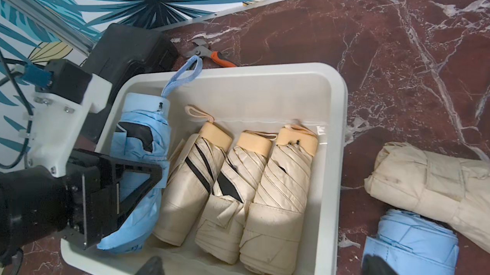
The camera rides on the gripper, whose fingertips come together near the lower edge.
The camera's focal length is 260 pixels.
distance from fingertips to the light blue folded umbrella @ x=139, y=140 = 0.245 meters
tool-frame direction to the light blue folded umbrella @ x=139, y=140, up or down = down
